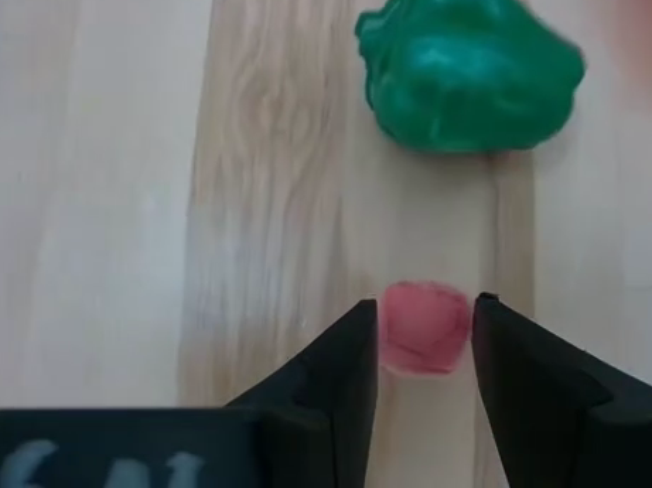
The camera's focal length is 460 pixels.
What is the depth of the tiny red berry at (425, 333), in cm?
13.0
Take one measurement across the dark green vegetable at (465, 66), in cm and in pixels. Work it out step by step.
True span ≈ 5.6 cm
Opposite edges: (365, 66), (584, 66)
Span in pixels = 584 - 365 = 219 px
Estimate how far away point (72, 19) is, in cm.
14.9
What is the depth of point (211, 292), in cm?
13.8
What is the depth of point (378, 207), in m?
0.142
